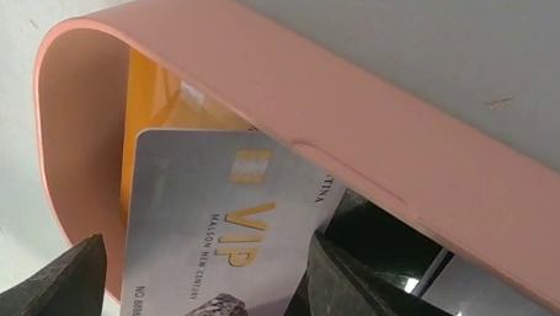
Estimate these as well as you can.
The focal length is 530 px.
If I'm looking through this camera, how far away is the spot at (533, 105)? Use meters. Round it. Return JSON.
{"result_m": 0.12}

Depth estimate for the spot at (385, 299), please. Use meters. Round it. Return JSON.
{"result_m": 0.10}

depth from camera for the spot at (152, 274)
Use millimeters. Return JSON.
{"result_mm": 145}

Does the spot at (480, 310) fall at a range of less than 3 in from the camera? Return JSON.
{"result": false}

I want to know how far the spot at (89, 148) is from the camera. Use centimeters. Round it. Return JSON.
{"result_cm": 17}

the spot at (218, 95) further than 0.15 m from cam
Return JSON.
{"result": false}

